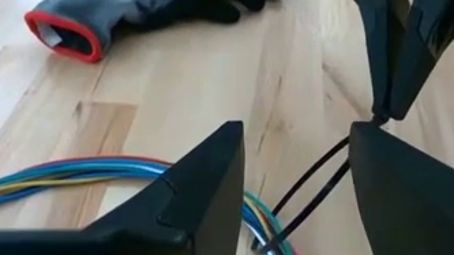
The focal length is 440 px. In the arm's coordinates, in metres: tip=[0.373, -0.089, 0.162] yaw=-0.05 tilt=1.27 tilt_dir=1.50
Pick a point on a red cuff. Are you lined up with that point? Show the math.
Red cuff: pixel (97, 45)
Going straight down, the gripper lands: below the picture
Error right in the picture ~ -0.137 m
Error up in the picture ~ 0.223 m
Picture right, in the arm's axes = (cos(yaw), sin(yaw)) = (cos(-0.05), sin(-0.05)) = (0.999, -0.050)
Picture up, in the arm's axes = (-sin(yaw), cos(yaw)) = (0.050, 0.999)
Move = error right * picture right + error up * picture up = -0.137 * (0.999, -0.050) + 0.223 * (0.050, 0.999) = (-0.126, 0.230) m
Goal = tip + move = (0.373, -0.089) + (-0.126, 0.230) = (0.247, 0.141) m
Length of the move = sqrt((-0.126)**2 + 0.230**2) = 0.262 m
Lined up (within 0.02 m)? 0.262 >= 0.02, so no
